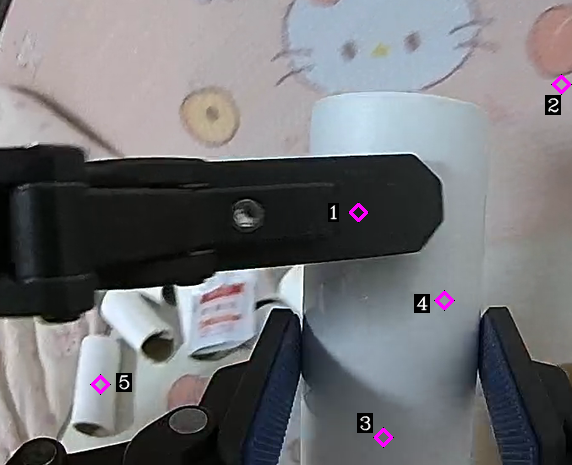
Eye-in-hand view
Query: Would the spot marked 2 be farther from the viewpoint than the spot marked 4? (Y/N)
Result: Y
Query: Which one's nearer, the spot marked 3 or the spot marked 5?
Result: the spot marked 3
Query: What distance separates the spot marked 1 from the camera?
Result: roughly 97mm
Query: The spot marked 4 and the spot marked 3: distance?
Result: roughly 34mm
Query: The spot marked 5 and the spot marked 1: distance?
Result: roughly 448mm
